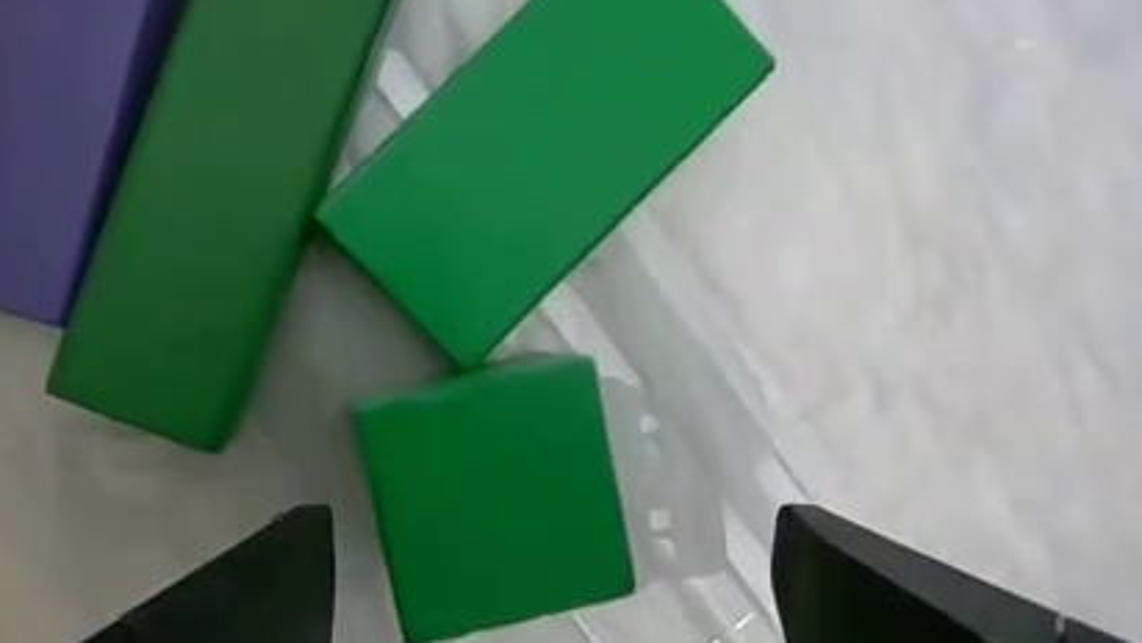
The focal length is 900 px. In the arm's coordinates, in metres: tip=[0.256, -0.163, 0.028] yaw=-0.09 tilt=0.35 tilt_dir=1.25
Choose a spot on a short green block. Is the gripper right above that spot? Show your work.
Short green block: pixel (494, 500)
Where the gripper would land: (528, 536)
Offset right in the picture ≈ -0.005 m
Offset up in the picture ≈ 0.006 m
Picture right, in the arm's axes = (cos(yaw), sin(yaw)) = (cos(-0.09), sin(-0.09)) = (0.996, -0.090)
Picture up, in the arm's axes = (-sin(yaw), cos(yaw)) = (0.090, 0.996)
Move = offset right · picture right + offset up · picture up = -0.005 · (0.996, -0.090) + 0.006 · (0.090, 0.996) = (-0.004, 0.006) m
Goal = tip + move = (0.256, -0.163) + (-0.004, 0.006) = (0.252, -0.157) m
Length of the move = √((-0.004)² + 0.006²) = 0.007 m
Lined up (within 0.02 m)? 0.007 < 0.02, so yes
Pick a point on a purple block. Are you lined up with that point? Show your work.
Purple block: pixel (29, 92)
Where the gripper would land: (528, 536)
Offset right in the picture ≈ -0.068 m
Offset up in the picture ≈ 0.060 m
Picture right, in the arm's axes = (cos(yaw), sin(yaw)) = (cos(-0.09), sin(-0.09)) = (0.996, -0.090)
Picture up, in the arm's axes = (-sin(yaw), cos(yaw)) = (0.090, 0.996)
Move = offset right · picture right + offset up · picture up = -0.068 · (0.996, -0.090) + 0.060 · (0.090, 0.996) = (-0.062, 0.066) m
Goal = tip + move = (0.256, -0.163) + (-0.062, 0.066) = (0.194, -0.097) m
Length of the move = √((-0.062)² + 0.066²) = 0.091 m
Lined up (within 0.02 m)? 0.091 ≥ 0.02, so no
